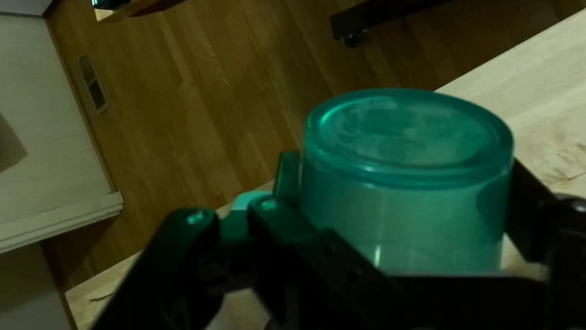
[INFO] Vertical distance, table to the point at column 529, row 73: 0.0 centimeters
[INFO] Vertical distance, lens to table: 40.6 centimeters
